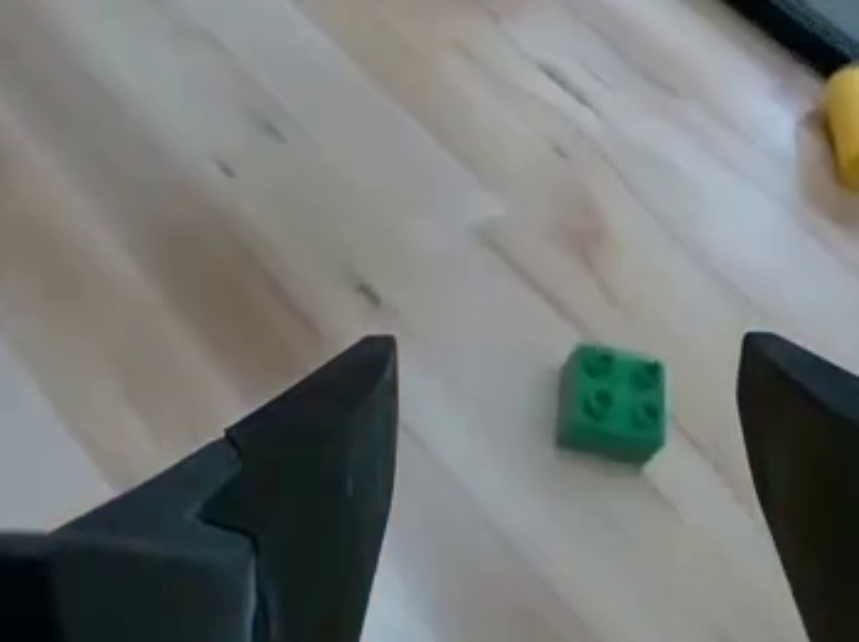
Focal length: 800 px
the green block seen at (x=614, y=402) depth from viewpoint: 10.3 in
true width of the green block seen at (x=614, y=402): 1.4 in
